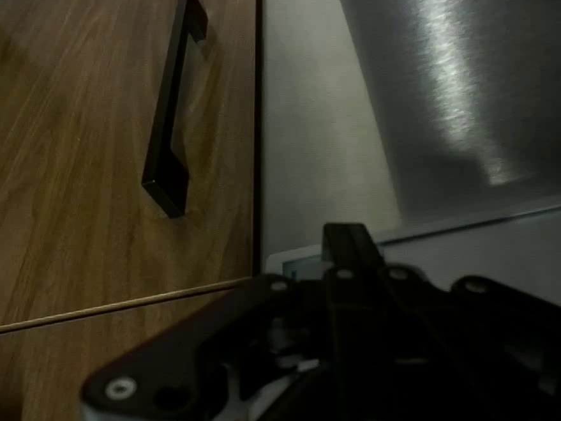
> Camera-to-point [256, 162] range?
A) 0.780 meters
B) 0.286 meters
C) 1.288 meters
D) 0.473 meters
B
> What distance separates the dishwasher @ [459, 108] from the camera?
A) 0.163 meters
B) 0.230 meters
B
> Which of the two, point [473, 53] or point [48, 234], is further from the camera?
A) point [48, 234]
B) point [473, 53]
A
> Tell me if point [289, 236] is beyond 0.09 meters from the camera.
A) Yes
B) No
A
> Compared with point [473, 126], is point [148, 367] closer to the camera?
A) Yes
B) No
A
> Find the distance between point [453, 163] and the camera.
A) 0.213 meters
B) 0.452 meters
A
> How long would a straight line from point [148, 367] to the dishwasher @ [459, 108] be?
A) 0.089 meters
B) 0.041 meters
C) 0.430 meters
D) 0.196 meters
D
